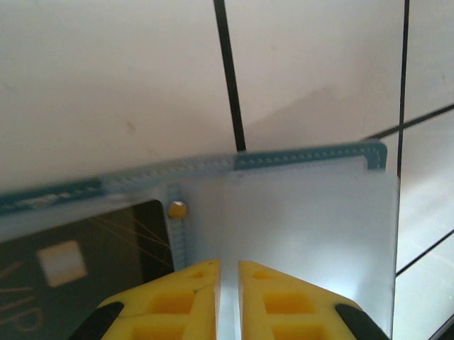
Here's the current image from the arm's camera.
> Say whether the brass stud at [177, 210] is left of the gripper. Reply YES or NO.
YES
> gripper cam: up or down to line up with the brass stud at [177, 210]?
up
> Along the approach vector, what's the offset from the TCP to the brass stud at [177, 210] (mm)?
about 7 mm
